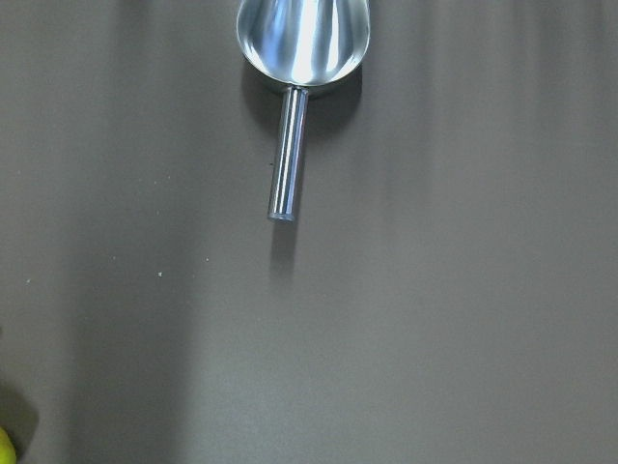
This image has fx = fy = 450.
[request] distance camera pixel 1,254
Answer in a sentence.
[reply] Pixel 1,254 has a depth from the camera of 33.6 cm.
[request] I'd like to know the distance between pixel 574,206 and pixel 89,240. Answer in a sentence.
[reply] The distance from pixel 574,206 to pixel 89,240 is 39.2 cm.
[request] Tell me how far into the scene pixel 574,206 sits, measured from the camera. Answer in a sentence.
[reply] In this image, the depth of pixel 574,206 is roughly 37.3 cm.
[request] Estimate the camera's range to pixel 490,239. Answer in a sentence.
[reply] In this image, the depth of pixel 490,239 is roughly 36.6 cm.
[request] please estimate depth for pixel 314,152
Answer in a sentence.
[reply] Relative to the camera, pixel 314,152 sits at a depth of 35.8 cm.
